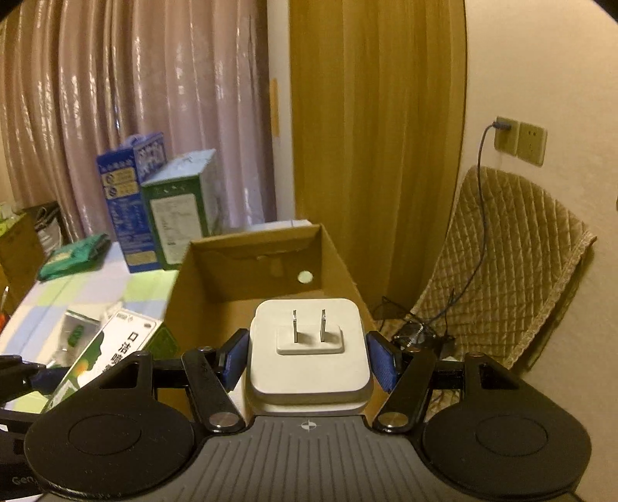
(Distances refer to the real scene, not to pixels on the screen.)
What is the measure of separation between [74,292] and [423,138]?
976 mm

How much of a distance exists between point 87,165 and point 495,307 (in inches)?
75.56

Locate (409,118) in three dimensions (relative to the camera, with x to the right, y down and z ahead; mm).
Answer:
(269, -394, 659)

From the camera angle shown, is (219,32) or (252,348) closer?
(252,348)

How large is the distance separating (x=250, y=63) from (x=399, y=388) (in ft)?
4.900

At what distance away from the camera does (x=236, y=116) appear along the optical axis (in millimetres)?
1264

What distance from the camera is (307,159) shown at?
2.239 ft

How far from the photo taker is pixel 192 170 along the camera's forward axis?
51.5 cm

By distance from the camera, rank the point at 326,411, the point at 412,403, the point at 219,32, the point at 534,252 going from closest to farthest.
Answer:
the point at 412,403
the point at 326,411
the point at 534,252
the point at 219,32

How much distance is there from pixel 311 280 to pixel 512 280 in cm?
44.8

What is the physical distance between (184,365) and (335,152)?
0.689 metres

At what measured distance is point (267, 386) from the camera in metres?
0.105

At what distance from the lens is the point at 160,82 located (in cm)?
111.8

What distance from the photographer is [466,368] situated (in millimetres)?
76

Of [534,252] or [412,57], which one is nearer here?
[534,252]

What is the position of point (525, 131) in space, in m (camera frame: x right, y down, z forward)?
(0.501, -0.314, 0.470)

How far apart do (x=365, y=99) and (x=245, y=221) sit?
108.4 cm

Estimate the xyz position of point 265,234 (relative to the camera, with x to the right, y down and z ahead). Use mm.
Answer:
(-64, -50, 435)

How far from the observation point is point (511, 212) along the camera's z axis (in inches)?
20.59

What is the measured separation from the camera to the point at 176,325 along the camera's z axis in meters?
0.312

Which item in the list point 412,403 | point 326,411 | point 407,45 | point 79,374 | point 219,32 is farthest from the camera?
point 219,32

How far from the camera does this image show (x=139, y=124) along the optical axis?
3.850 ft

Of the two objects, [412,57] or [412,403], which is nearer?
[412,403]
